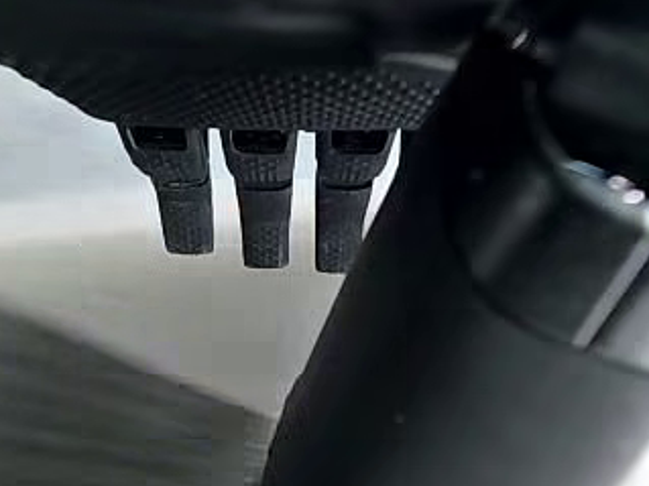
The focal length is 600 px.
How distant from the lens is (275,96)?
0.071 m

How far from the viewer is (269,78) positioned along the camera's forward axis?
2.57 inches

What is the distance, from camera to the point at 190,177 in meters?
0.137

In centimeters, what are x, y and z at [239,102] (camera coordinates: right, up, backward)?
(-1.0, 1.6, -7.4)

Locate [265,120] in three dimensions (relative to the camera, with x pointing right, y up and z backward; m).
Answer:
(-0.008, 0.015, -0.080)

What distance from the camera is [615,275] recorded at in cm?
4.7

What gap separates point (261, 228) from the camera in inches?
6.16

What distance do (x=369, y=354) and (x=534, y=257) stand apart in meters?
0.018

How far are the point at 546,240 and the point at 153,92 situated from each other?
0.155ft

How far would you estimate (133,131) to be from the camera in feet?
0.380

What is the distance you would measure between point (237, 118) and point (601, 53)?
4.6 cm

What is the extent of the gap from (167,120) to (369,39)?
0.128ft

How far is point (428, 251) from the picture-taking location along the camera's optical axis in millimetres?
53

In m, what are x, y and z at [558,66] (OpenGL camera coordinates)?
(0.018, 0.013, -0.049)

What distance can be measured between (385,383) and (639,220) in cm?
2.5

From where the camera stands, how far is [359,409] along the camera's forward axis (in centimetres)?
5.8

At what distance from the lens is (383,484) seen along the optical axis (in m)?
0.057
